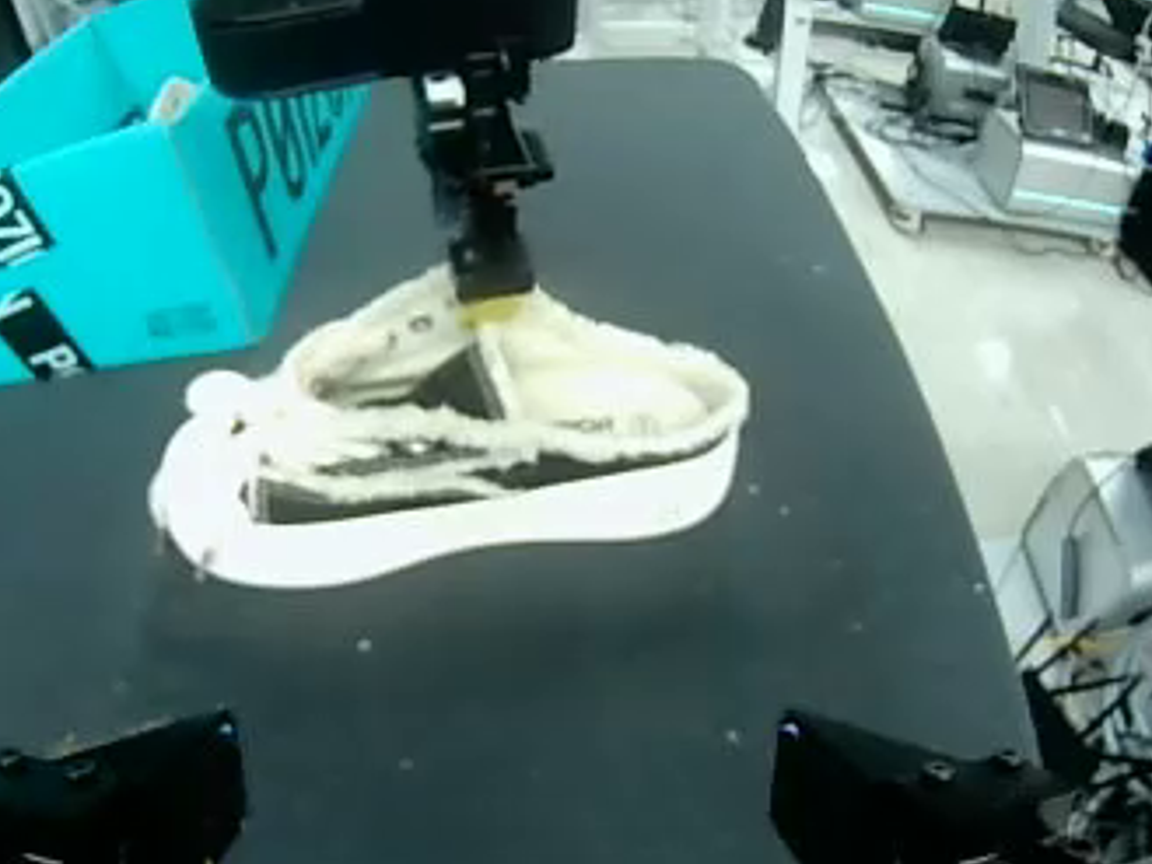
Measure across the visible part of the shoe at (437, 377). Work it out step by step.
True span ≈ 11.6 cm
Opposite edges: (423, 279), (464, 549)
Apparent span = √((464 − 423)² + (549 − 279)²) = 273 px
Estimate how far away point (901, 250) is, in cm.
159.6
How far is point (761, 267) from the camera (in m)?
0.430
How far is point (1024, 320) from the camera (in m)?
1.432
